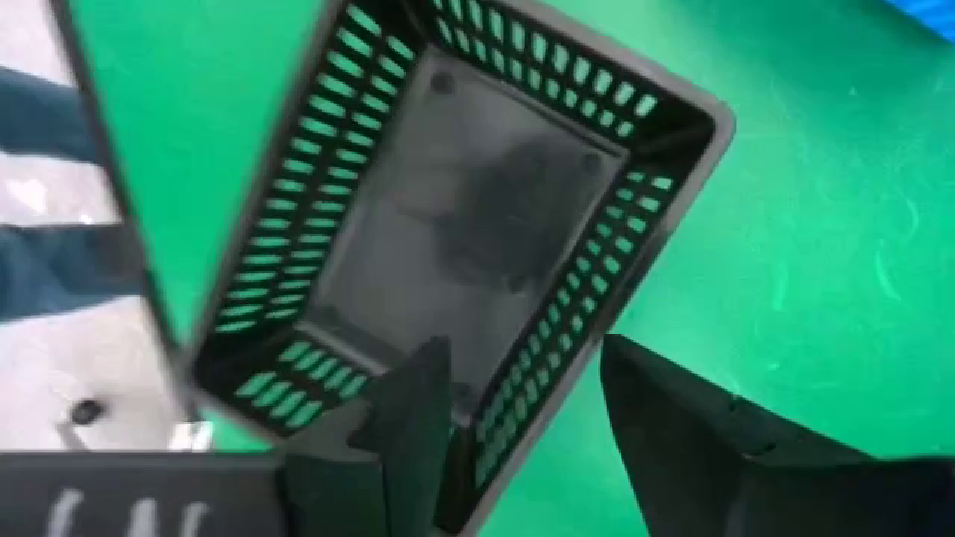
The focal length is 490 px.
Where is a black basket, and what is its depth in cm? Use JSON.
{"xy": [493, 157], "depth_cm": 18.5}
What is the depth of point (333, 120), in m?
0.17
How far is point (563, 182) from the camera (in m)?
0.18
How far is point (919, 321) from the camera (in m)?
0.17
